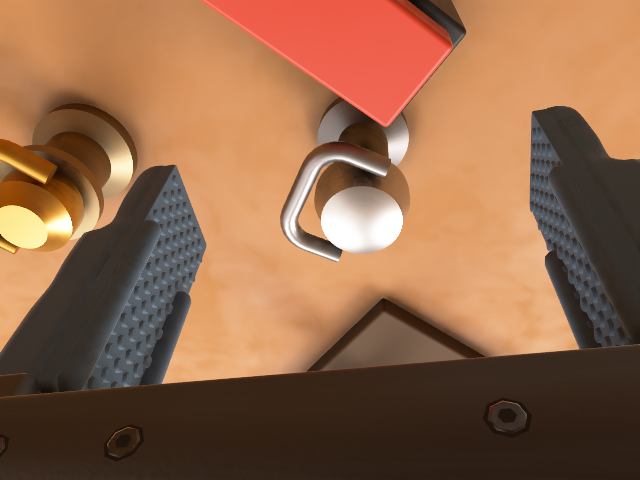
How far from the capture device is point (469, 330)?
0.39 metres

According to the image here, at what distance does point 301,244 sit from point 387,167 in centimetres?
5.2

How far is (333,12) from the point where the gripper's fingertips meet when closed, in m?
0.06

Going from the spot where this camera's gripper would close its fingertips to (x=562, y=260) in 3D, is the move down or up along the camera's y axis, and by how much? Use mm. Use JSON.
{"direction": "down", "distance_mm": 19}

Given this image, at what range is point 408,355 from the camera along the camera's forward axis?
1.258ft

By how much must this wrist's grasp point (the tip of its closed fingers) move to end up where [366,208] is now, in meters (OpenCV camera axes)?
(0.010, 0.002, 0.077)

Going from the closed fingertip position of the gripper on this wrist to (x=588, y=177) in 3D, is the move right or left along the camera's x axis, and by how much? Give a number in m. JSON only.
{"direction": "right", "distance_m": 0.043}

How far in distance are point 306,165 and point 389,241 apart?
0.05 metres

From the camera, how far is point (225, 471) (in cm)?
6.0

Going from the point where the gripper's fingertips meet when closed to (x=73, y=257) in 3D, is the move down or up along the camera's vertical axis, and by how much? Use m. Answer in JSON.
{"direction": "down", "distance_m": 0.019}

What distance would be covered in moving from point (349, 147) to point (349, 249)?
0.152ft

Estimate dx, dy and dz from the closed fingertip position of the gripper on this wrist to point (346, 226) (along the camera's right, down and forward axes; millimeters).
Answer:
(2, 9, 83)

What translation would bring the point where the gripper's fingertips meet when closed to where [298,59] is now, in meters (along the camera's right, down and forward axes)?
(-0.016, -0.045, 0.036)

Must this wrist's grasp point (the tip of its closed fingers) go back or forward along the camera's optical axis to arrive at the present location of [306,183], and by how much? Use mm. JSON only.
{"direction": "forward", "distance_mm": 78}

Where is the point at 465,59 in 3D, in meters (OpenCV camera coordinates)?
(0.072, -0.089, 0.279)

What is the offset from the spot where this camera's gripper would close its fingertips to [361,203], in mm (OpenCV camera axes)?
(8, 0, 76)

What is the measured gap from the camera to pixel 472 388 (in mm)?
63

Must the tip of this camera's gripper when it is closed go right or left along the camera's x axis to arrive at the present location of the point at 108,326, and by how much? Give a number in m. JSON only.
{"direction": "left", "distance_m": 0.048}

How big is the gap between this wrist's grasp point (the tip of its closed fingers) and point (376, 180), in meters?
0.08

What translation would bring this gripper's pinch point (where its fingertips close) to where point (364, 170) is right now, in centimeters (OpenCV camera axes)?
(1.0, -1.4, 8.3)
